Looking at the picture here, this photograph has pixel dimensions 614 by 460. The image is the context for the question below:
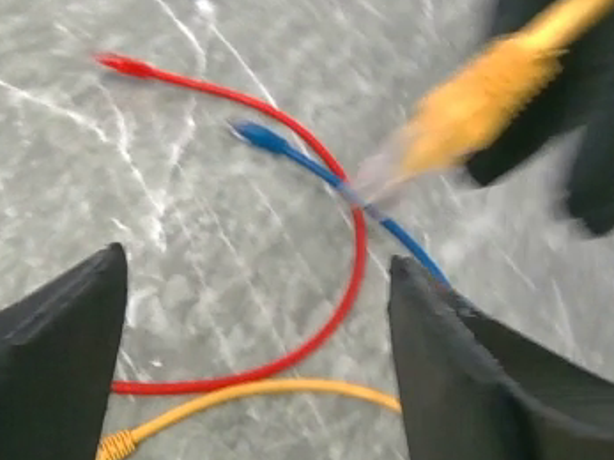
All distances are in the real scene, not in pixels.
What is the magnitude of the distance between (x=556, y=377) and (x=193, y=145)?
0.38 metres

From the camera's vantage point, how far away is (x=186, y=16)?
50.6 cm

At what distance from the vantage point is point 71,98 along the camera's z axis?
0.45m

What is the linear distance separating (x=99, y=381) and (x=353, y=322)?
0.27 meters

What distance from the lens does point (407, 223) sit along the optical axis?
434 millimetres

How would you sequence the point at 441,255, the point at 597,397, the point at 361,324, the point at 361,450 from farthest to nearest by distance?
the point at 441,255
the point at 361,324
the point at 361,450
the point at 597,397

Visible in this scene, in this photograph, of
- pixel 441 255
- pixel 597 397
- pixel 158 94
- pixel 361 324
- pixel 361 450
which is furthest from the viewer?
pixel 158 94

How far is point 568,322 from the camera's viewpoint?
0.41 meters

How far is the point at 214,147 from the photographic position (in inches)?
17.45

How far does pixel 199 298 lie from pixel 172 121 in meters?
0.13

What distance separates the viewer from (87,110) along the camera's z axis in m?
0.45

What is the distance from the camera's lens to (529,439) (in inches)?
2.77

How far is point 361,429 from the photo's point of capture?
1.181ft

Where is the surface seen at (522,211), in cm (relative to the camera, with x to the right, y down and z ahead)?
(13.8, -1.2, 45.0)

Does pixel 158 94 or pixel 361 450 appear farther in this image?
pixel 158 94

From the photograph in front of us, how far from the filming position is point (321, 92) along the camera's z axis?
0.48 meters

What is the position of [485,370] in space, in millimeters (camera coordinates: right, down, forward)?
(22, 17, 88)

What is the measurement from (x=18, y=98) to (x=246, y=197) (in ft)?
0.55

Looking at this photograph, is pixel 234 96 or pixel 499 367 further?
pixel 234 96

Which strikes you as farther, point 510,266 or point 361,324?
point 510,266

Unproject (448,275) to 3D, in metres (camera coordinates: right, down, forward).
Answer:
(0.084, 0.026, 0.417)

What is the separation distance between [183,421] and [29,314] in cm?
25.9

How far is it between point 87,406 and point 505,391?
0.08 metres
